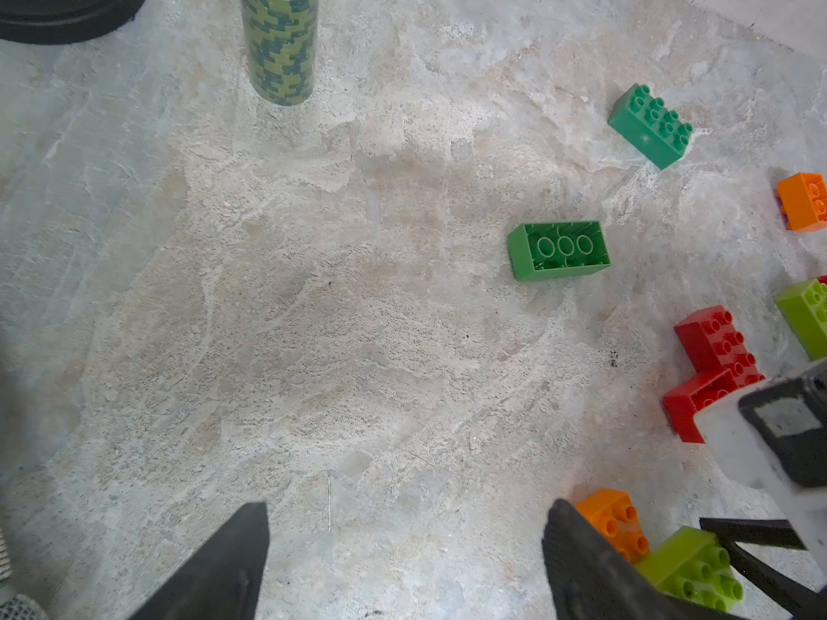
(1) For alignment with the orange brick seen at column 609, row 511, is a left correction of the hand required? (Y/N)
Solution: N.
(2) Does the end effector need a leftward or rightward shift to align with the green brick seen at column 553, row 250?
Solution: right
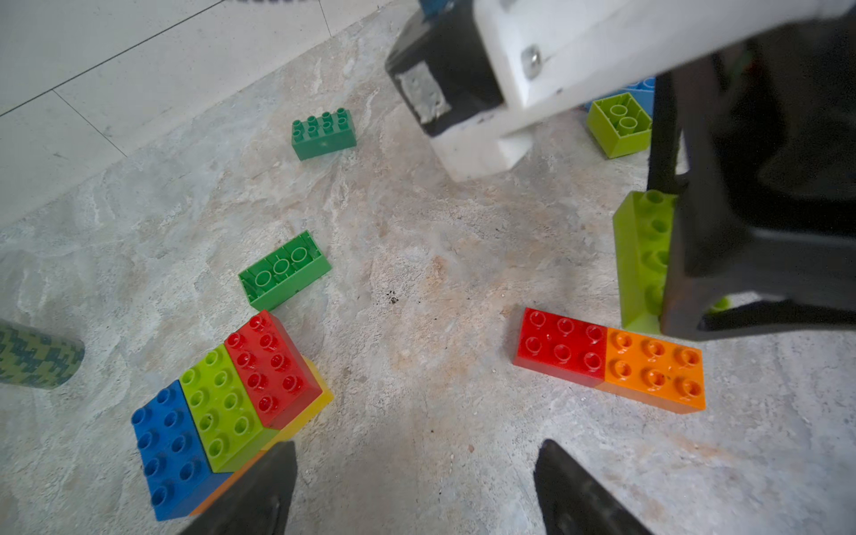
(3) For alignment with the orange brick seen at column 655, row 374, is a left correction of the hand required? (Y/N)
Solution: N.
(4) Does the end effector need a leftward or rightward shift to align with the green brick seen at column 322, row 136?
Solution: left
